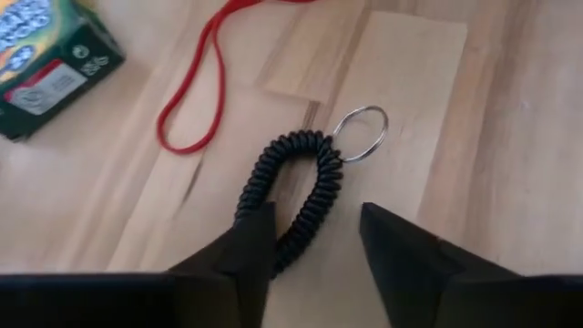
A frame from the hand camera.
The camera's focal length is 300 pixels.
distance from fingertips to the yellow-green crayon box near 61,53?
Approx. 13 cm

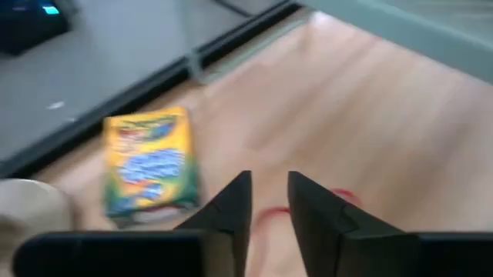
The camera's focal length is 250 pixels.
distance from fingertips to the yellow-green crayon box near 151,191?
Approx. 12 cm

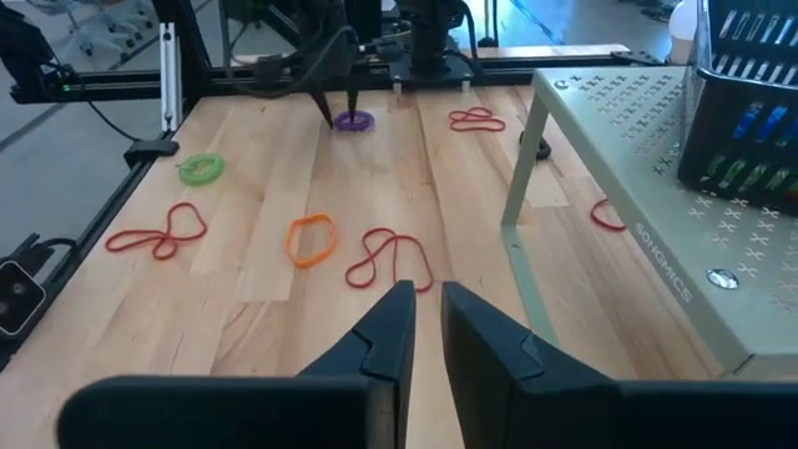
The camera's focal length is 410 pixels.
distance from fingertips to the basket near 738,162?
Approx. 14 cm

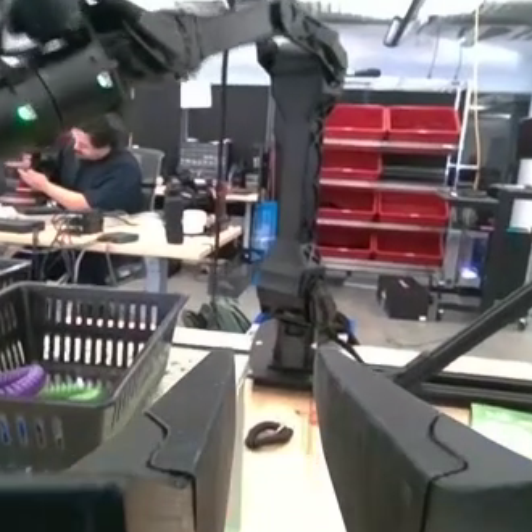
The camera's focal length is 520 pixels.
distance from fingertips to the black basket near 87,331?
Approx. 24 cm

